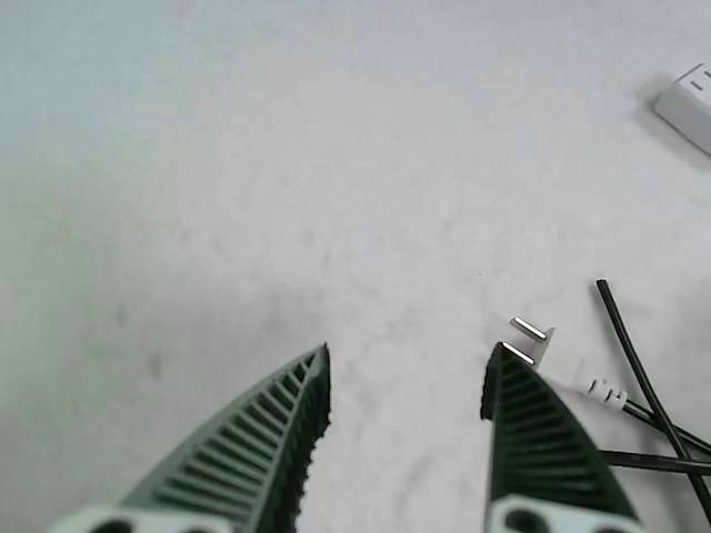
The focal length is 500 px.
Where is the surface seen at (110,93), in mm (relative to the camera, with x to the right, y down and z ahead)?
(-130, -91, 268)

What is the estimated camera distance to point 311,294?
8.79 inches

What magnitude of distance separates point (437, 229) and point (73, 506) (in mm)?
186

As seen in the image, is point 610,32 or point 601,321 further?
point 610,32

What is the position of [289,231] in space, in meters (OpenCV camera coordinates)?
(-0.031, -0.016, 0.236)

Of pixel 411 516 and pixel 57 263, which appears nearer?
pixel 411 516

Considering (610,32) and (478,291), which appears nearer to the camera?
(478,291)

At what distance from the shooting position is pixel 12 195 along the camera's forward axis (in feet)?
0.785

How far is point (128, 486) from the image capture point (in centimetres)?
18.8

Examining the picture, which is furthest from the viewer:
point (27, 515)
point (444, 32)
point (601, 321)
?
point (444, 32)

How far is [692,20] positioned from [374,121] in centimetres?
22.1

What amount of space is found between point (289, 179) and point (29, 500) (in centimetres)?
16.9

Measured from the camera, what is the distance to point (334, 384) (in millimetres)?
207

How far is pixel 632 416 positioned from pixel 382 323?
109 millimetres

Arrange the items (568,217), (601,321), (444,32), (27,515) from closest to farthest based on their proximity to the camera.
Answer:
1. (27,515)
2. (601,321)
3. (568,217)
4. (444,32)

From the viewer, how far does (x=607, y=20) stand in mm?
309

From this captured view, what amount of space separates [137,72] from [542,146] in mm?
222

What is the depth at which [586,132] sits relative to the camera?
10.60 inches

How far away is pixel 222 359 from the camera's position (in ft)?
0.687

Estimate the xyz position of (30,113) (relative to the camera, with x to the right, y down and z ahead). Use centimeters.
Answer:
(-16.9, -7.9, 26.0)

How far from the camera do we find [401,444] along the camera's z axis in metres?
0.198

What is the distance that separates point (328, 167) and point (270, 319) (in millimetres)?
84

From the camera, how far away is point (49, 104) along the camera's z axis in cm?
26.3
